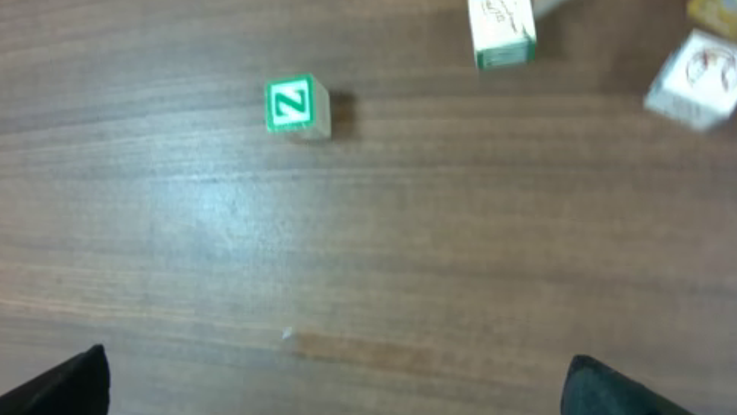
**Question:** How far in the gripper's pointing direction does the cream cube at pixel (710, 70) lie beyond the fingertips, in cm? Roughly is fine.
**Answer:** I'd say 16 centimetres.

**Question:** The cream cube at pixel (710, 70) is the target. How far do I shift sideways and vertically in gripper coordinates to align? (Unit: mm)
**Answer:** Shift 170 millimetres right and 32 millimetres up.

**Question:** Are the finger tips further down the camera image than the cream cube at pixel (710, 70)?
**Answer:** Yes.

